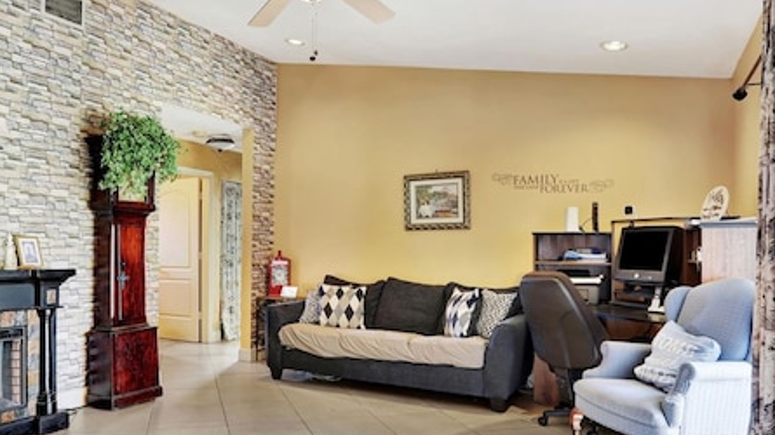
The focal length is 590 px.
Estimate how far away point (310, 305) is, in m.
5.742
